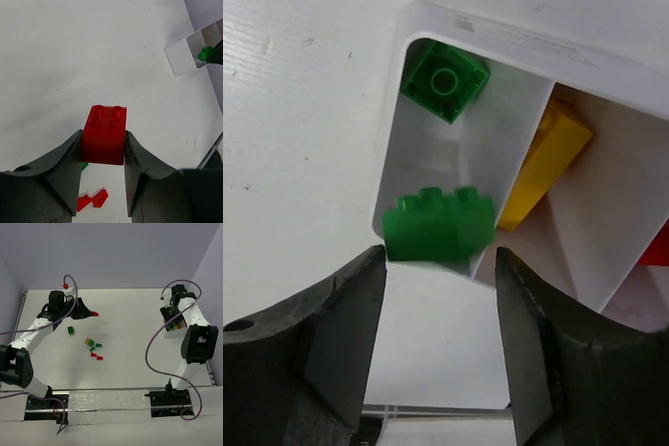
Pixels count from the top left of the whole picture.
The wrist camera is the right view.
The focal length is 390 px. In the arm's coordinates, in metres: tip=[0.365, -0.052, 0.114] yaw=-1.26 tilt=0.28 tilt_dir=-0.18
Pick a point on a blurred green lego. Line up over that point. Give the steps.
Blurred green lego: pixel (435, 225)
Where the gripper would land: (439, 254)
Error right in the image: about -0.001 m
Error up in the image: about 0.013 m
Image right, in the arm's axes = (cos(yaw), sin(yaw)) = (cos(-1.26), sin(-1.26)) = (0.306, -0.952)
Image up, in the arm's axes = (-sin(yaw), cos(yaw)) = (0.952, 0.306)
Move = error right * image right + error up * image up = -0.001 * (0.306, -0.952) + 0.013 * (0.952, 0.306) = (0.012, 0.005) m
Goal = tip + move = (0.365, -0.052) + (0.012, 0.005) = (0.377, -0.047) m
Length of the move = sqrt(0.012^2 + 0.005^2) = 0.013 m
Lined up to begin with (within 0.02 m)? 0.013 < 0.02, so yes
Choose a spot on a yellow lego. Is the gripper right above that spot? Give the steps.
Yellow lego: pixel (544, 164)
Where the gripper would land: (439, 254)
Error right in the image: about 0.054 m
Error up in the image: about 0.011 m
Image right, in the arm's axes = (cos(yaw), sin(yaw)) = (cos(-1.26), sin(-1.26)) = (0.306, -0.952)
Image up, in the arm's axes = (-sin(yaw), cos(yaw)) = (0.952, 0.306)
Move = error right * image right + error up * image up = 0.054 * (0.306, -0.952) + 0.011 * (0.952, 0.306) = (0.027, -0.048) m
Goal = tip + move = (0.365, -0.052) + (0.027, -0.048) = (0.392, -0.100) m
Length of the move = sqrt(0.027^2 + (-0.048)^2) = 0.055 m
Lined up (within 0.02 m)? 0.055 >= 0.02, so no
